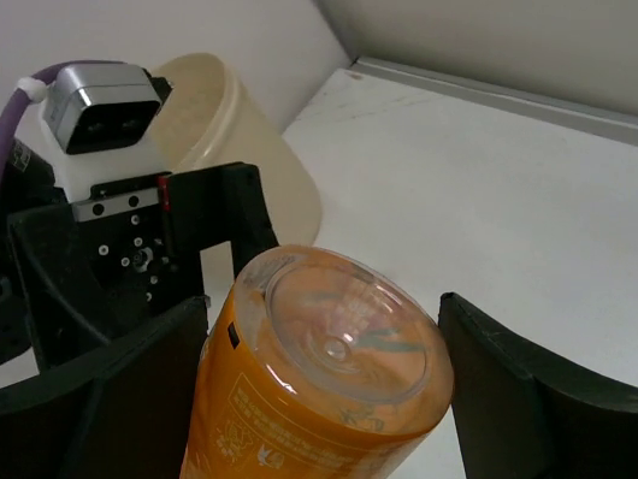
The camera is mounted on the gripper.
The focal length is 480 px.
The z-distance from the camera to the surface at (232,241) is 30.8 cm.
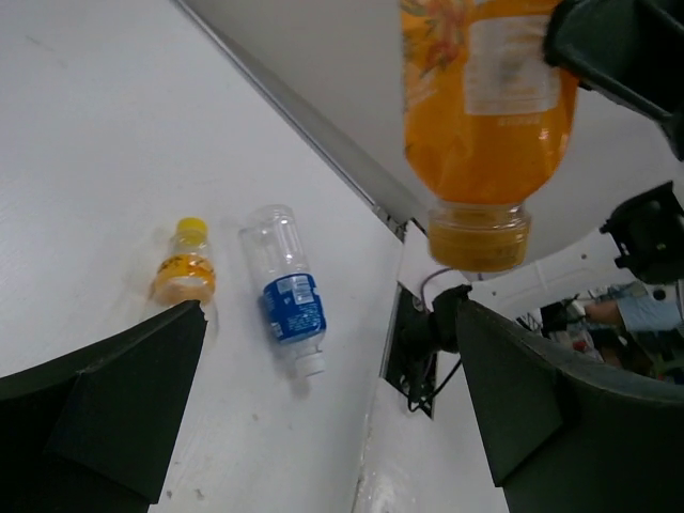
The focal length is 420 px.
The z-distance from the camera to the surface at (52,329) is 33.5 cm.
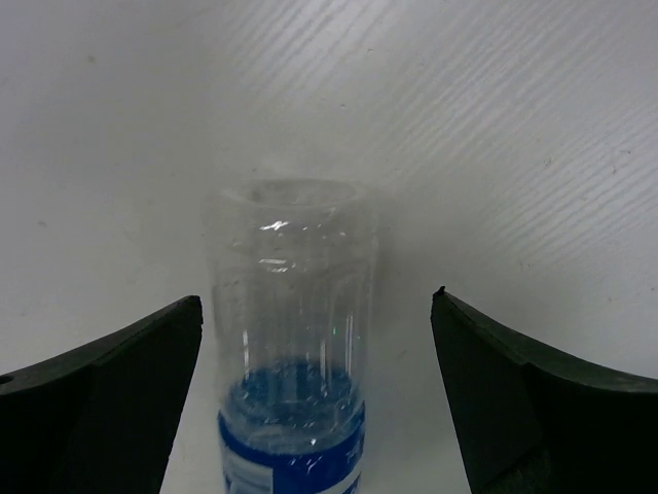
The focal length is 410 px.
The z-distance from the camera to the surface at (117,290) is 21.6 cm.
